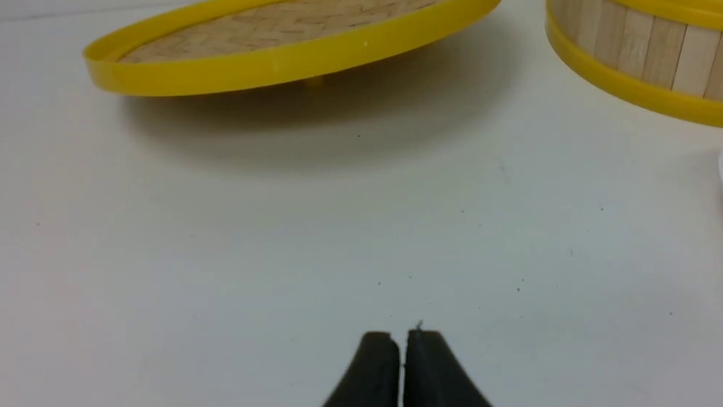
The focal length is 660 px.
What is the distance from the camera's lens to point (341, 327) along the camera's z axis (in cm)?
29.7

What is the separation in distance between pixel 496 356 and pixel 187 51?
30.3 centimetres

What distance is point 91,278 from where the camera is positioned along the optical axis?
0.34 m

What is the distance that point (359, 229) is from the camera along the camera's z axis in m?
0.34

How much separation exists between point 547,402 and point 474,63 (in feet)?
0.88

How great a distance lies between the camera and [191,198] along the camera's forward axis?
0.38 m

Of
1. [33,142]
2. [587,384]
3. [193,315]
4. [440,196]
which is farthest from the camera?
[33,142]

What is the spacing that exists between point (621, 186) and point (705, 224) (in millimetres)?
46

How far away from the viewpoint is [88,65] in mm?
358

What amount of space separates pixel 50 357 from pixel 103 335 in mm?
23

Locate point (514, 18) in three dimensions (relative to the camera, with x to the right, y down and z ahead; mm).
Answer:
(117, -142, 506)

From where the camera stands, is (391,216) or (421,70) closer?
(391,216)

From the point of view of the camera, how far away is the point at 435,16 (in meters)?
0.34

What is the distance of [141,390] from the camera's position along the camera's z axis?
282 mm

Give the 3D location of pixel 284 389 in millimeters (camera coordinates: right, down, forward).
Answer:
(-32, 77, 275)

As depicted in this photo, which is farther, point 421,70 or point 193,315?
point 421,70

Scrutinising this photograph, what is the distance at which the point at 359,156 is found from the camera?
391mm

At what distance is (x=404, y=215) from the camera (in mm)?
349

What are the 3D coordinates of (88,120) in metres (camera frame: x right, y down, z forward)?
(-0.179, -0.054, 0.445)

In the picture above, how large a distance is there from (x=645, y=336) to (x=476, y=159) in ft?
0.47

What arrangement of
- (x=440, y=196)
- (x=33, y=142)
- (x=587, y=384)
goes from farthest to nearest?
1. (x=33, y=142)
2. (x=440, y=196)
3. (x=587, y=384)

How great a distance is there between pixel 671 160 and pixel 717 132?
41mm

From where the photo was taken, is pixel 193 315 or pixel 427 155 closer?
pixel 193 315
